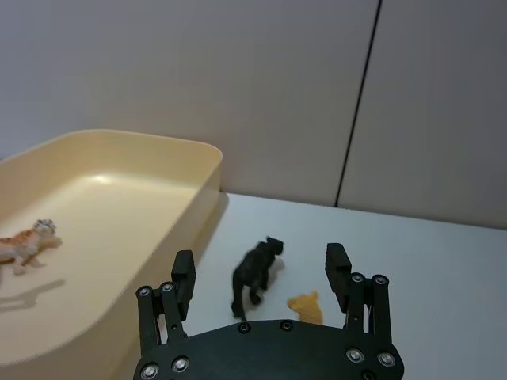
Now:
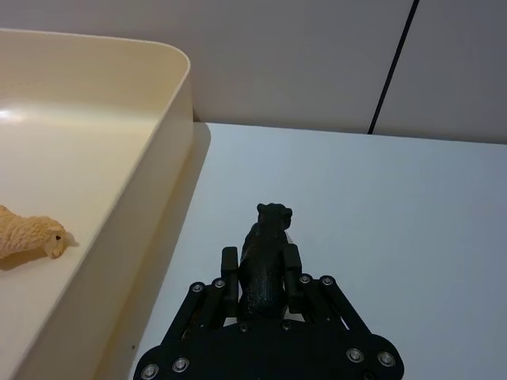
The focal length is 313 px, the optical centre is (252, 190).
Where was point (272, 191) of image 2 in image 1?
[266, 235]
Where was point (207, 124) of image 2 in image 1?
[227, 194]
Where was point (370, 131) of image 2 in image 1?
[335, 205]
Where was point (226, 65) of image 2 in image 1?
[243, 158]
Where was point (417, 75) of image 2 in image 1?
[360, 170]
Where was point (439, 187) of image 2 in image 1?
[376, 240]
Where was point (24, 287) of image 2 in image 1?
[113, 272]
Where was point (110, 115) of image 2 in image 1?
[166, 184]
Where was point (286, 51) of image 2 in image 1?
[280, 152]
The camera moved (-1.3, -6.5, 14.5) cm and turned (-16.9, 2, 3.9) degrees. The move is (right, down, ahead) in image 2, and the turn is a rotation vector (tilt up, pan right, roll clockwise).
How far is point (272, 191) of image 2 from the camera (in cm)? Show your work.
Match in image 1: (266, 235)
Lens distortion: small
Corrected for the turn = (266, 235) rotated by (16.9, -2, -3.9) degrees = (255, 141)
Parallax in y = 141 - 191 = -50 px
Pixels from centre = 141 - 190 = -49 px
Depth = (focal length × move down - pixels from centre × move ahead) / parallax = (313 × (-6.5) - (-49) × 14.5) / (-50) = (-2034.5 - (-710.5)) / (-50) = -1324 / (-50) = 26.5 cm
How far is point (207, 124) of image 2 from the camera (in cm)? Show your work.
Match in image 1: (227, 194)
Lens distortion: small
Corrected for the turn = (227, 194) rotated by (16.9, -2, -3.9) degrees = (212, 101)
Parallax in y = 101 - 124 = -23 px
Pixels from centre = 101 - 190 = -89 px
Depth = (focal length × move down - pixels from centre × move ahead) / parallax = (313 × (-6.5) - (-89) × 14.5) / (-23) = (-2034.5 - (-1290.5)) / (-23) = -744 / (-23) = 32.3 cm
